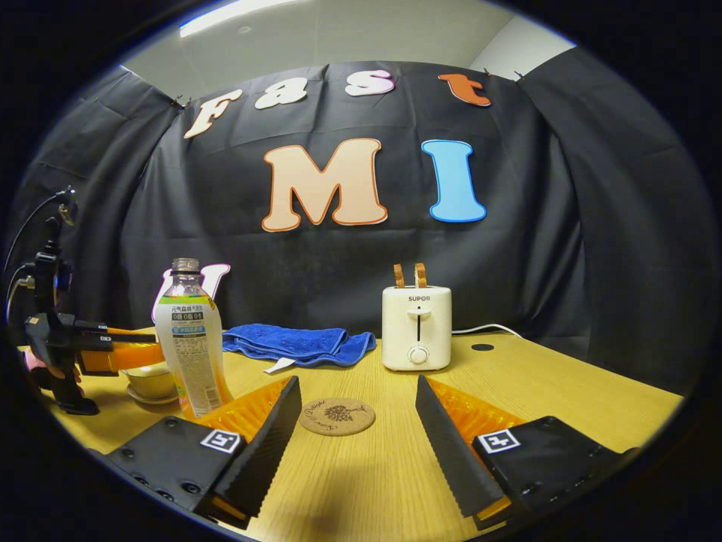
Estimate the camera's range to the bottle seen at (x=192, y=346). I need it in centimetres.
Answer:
approx. 17.0 centimetres
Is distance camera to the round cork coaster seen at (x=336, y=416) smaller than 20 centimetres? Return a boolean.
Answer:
false
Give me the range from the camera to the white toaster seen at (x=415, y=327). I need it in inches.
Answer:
approx. 15.7 inches
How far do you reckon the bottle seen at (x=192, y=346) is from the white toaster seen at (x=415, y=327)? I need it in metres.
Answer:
approx. 0.338 metres
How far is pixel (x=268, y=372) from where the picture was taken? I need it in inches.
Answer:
approx. 16.1 inches
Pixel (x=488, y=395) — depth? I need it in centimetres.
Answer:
approx. 28.2 centimetres
